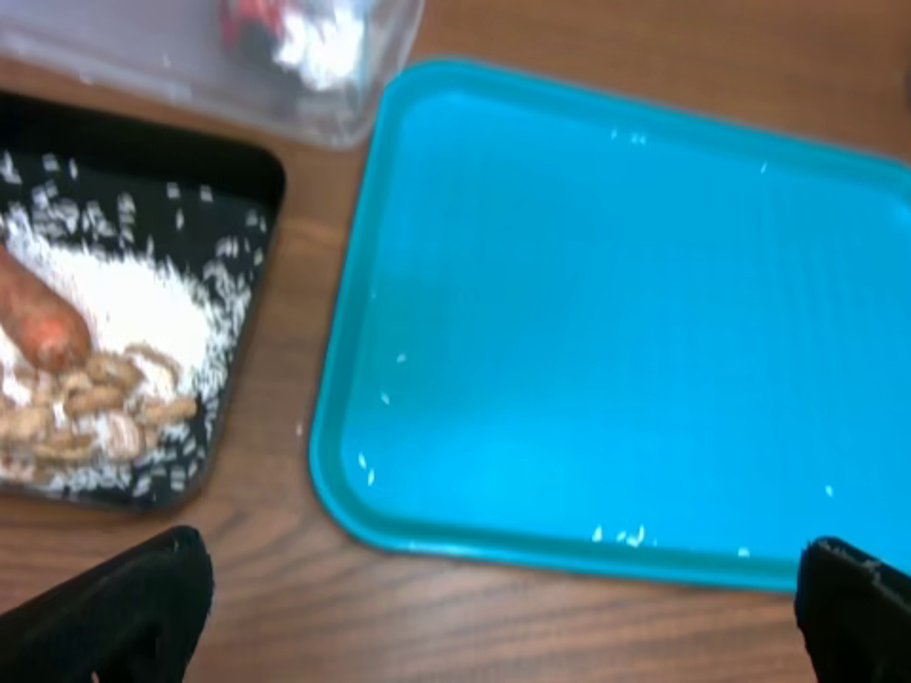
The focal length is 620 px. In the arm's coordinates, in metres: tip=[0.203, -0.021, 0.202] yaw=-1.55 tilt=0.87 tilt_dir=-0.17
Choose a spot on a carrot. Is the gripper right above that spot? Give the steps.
Carrot: pixel (42, 323)
Spot straight below the gripper: (400, 584)
Gap right in the image: about -0.165 m
Gap up in the image: about 0.103 m
Image right, in the arm's axes = (cos(yaw), sin(yaw)) = (cos(-1.55), sin(-1.55)) = (0.021, -1.000)
Image up, in the arm's axes = (-sin(yaw), cos(yaw)) = (1.000, 0.021)
Move = gap right * image right + gap up * image up = -0.165 * (0.021, -1.000) + 0.103 * (1.000, 0.021) = (0.100, 0.167) m
Goal = tip + move = (0.203, -0.021) + (0.100, 0.167) = (0.303, 0.146) m
Length of the move = sqrt(0.100^2 + 0.167^2) = 0.195 m
Lined up (within 0.02 m)? 0.195 >= 0.02, so no
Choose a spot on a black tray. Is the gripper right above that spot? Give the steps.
Black tray: pixel (118, 154)
Spot straight below the gripper: (400, 584)
Gap right in the image: about -0.163 m
Gap up in the image: about 0.207 m
Image right, in the arm's axes = (cos(yaw), sin(yaw)) = (cos(-1.55), sin(-1.55)) = (0.021, -1.000)
Image up, in the arm's axes = (-sin(yaw), cos(yaw)) = (1.000, 0.021)
Move = gap right * image right + gap up * image up = -0.163 * (0.021, -1.000) + 0.207 * (1.000, 0.021) = (0.204, 0.167) m
Goal = tip + move = (0.203, -0.021) + (0.204, 0.167) = (0.407, 0.146) m
Length of the move = sqrt(0.204^2 + 0.167^2) = 0.264 m
Lined up (within 0.02 m)? 0.264 >= 0.02, so no
